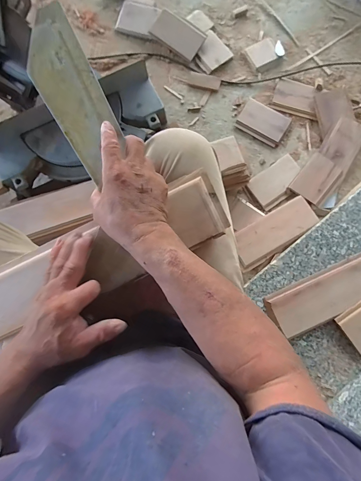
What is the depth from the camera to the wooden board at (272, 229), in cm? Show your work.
Edge pixels: (238, 257), (313, 211)
Physical span across the line of sight: about 22.6 cm
Span in pixels = sqrt((313 - 238)^2 + (257 - 211)^2) = 88 px
Focal length: about 280 px
Distance = focal length * physical span / span in pixels = 280 * 22.6 / 88 = 71.9 cm
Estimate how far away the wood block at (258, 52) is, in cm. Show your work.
Edge pixels: (246, 57), (274, 43)
Physical span across the line of sight: about 9.4 cm
Span in pixels = sqrt((274 - 246)^2 + (57 - 43)^2) = 31 px
Distance = focal length * physical span / span in pixels = 280 * 9.4 / 31 = 84.9 cm
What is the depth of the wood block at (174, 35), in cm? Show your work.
Edge pixels: (156, 19), (199, 49)
Physical span across the line of sight: about 15.6 cm
Span in pixels = sqrt((199 - 156)^2 + (49 - 19)^2) = 52 px
Distance = focal length * physical span / span in pixels = 280 * 15.6 / 52 = 84.0 cm
